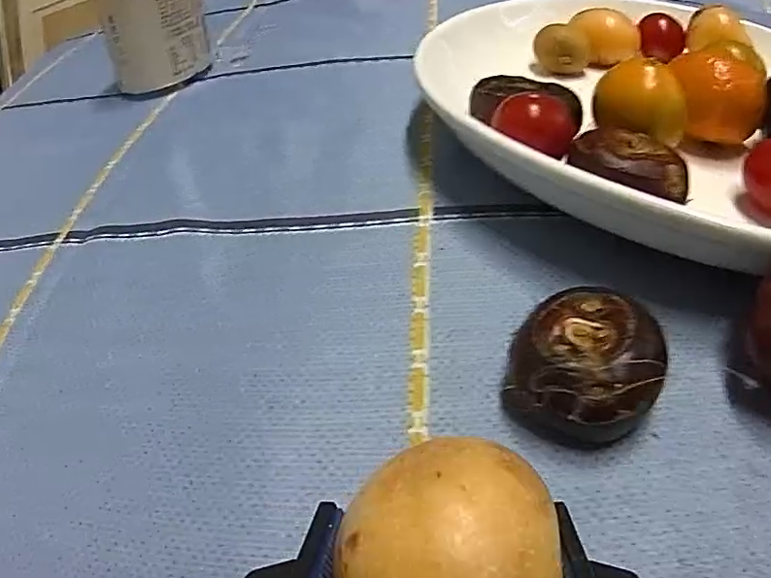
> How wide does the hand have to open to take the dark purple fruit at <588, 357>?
38 millimetres, roughly.
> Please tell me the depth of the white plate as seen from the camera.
The white plate sits about 268 millimetres away.
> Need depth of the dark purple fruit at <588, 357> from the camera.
Approximately 137 millimetres.
